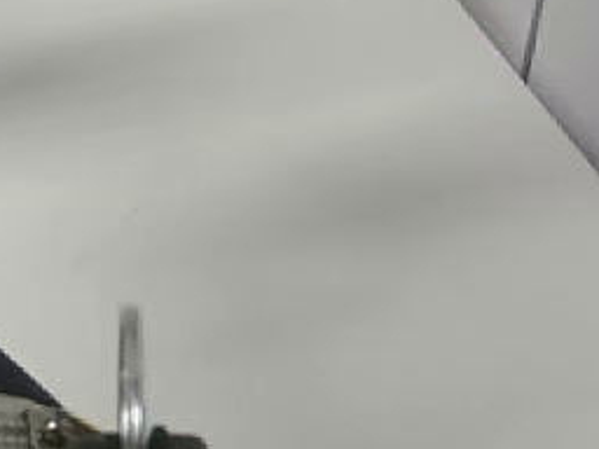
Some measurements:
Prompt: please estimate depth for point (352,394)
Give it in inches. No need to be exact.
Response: 14 inches.

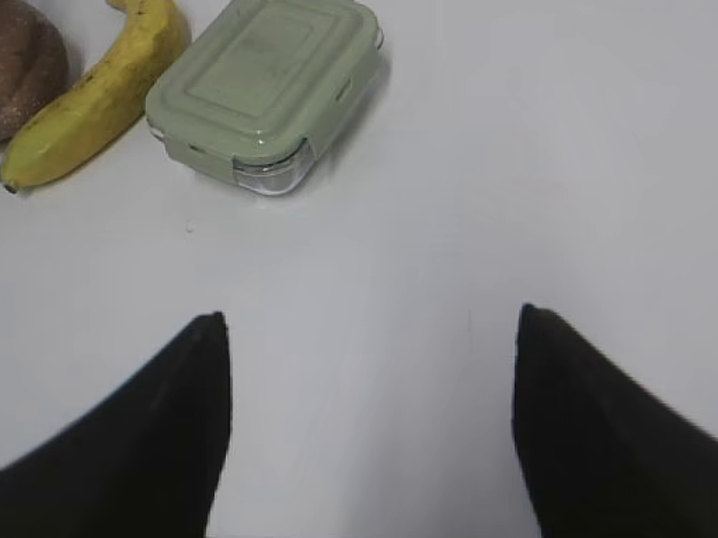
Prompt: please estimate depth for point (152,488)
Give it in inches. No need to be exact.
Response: 3 inches.

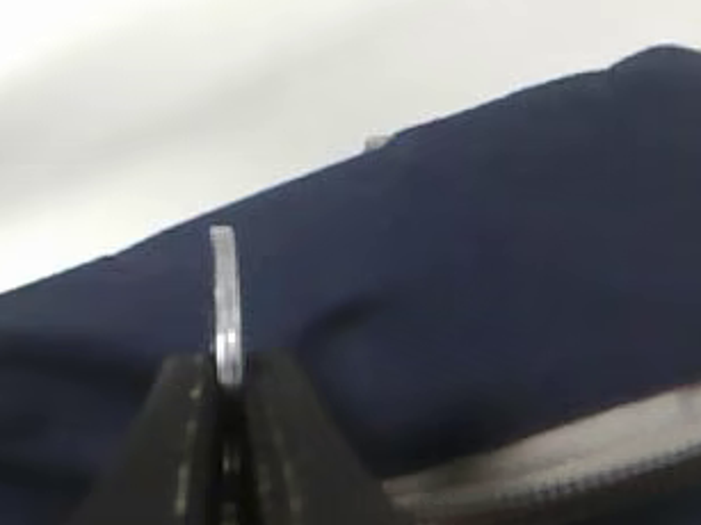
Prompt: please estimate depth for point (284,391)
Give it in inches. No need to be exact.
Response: 4 inches.

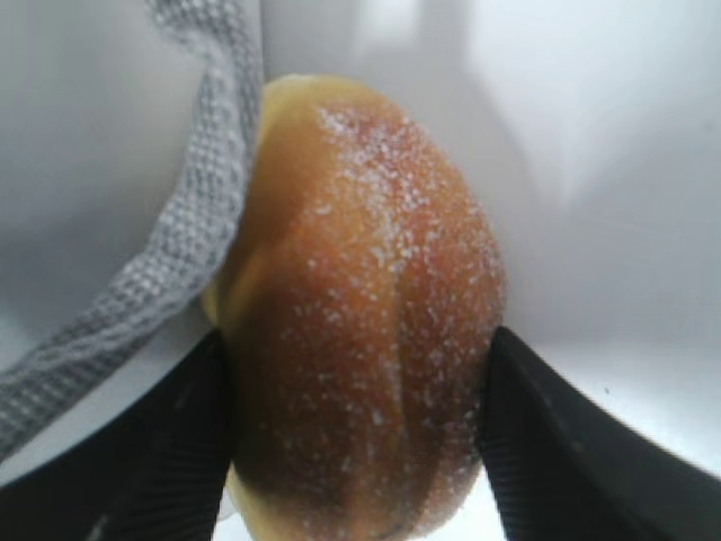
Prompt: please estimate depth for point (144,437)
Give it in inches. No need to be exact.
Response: 3 inches.

